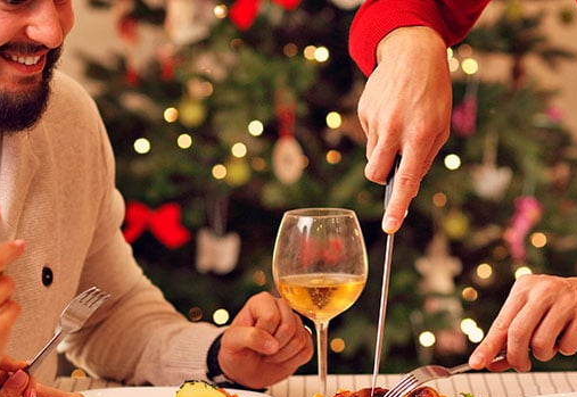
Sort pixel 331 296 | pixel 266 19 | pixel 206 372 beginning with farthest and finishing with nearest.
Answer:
pixel 266 19 → pixel 206 372 → pixel 331 296

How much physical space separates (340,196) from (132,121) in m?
0.73

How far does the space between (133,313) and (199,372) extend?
0.82 ft

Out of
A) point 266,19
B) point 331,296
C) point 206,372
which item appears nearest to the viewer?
point 331,296

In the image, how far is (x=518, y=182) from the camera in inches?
155

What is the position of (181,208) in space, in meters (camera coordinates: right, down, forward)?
(-0.31, 0.03, 3.98)

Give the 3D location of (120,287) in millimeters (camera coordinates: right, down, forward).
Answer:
(-296, 156, 2403)

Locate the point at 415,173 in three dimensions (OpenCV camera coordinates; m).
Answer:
(0.18, -0.03, 1.84)

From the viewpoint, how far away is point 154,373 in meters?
2.22

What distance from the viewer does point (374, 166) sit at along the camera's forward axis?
1863 mm

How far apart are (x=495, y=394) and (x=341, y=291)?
401 millimetres

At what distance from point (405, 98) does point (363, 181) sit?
1.87 meters

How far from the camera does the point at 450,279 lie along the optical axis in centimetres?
396

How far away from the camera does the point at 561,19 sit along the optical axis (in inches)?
159

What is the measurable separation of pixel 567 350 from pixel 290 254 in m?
0.38

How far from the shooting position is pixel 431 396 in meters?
1.59

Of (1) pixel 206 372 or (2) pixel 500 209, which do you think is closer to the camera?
(1) pixel 206 372

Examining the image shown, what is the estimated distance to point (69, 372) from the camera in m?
4.29

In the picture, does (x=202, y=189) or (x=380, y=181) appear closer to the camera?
(x=380, y=181)

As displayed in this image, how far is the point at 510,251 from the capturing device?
13.2 ft

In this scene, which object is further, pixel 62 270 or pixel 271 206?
pixel 271 206

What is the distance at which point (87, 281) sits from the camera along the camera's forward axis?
2.42 m

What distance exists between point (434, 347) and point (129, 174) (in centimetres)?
103
